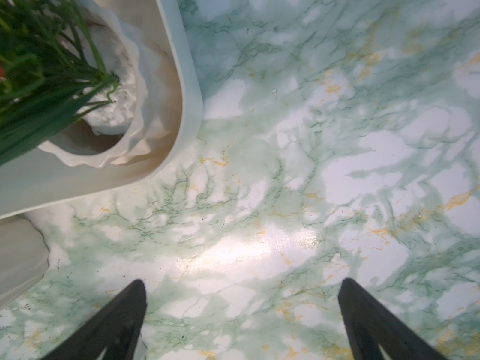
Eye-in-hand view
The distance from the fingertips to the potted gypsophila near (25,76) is 11.7cm.
